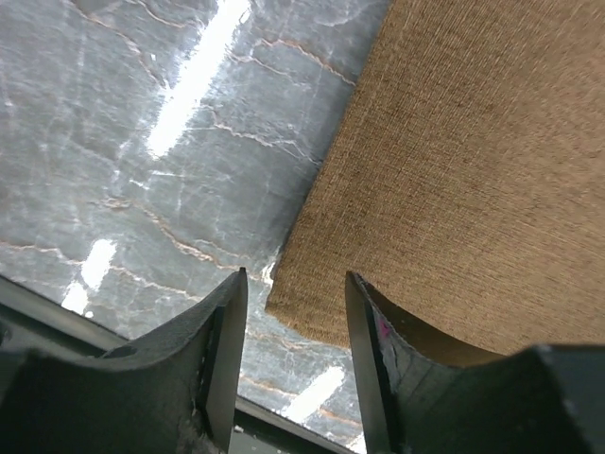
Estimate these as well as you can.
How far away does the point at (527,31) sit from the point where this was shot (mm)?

About 125 mm

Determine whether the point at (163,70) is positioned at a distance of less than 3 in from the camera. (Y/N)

N

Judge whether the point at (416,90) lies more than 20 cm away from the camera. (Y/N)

N

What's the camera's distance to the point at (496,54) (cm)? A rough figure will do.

About 13 cm

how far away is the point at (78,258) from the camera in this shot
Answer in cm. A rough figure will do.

About 17 cm

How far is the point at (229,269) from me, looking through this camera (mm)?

About 168 mm

